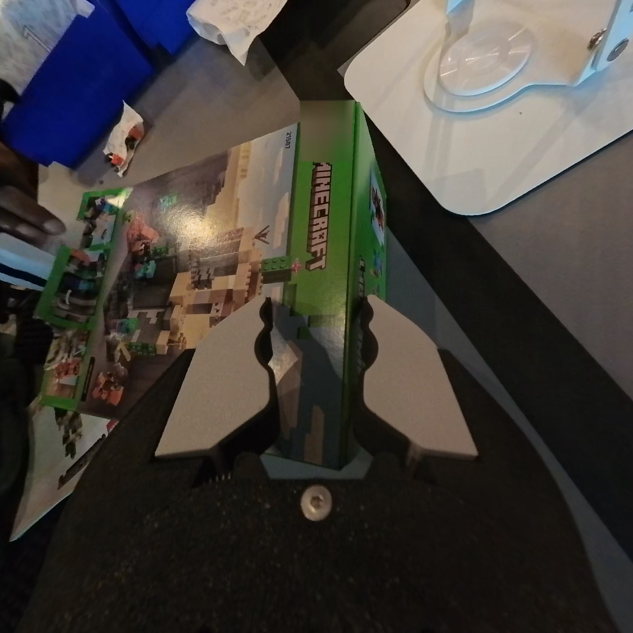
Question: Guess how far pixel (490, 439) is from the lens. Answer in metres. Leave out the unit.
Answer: 0.06

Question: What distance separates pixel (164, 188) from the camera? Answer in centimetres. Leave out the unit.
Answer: 21

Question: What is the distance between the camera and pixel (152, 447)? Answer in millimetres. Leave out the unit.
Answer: 63

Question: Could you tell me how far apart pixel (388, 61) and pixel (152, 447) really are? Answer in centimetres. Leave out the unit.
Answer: 35

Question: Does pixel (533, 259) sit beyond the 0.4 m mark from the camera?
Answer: No.

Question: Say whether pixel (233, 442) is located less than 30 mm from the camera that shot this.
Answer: No.

